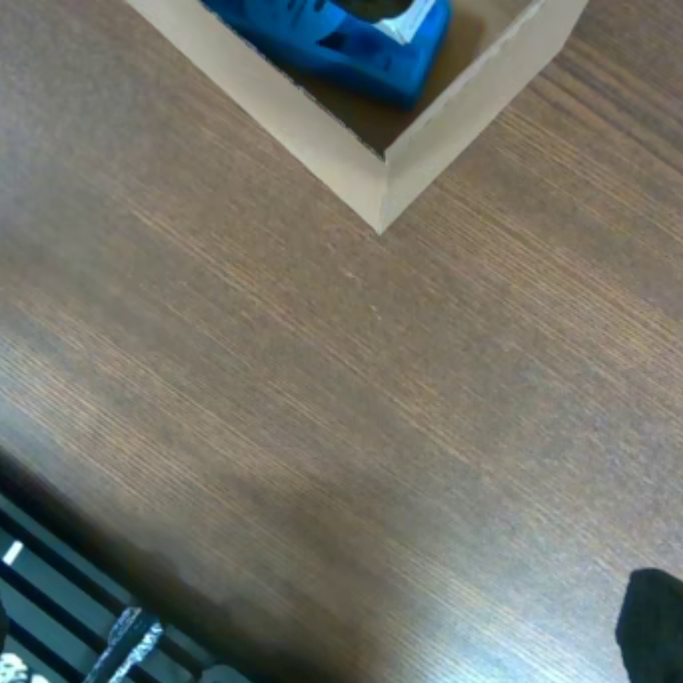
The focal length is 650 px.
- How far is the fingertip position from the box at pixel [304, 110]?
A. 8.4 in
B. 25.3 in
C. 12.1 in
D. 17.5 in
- A
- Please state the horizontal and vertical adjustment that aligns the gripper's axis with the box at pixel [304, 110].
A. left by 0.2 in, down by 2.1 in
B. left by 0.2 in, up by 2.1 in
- B
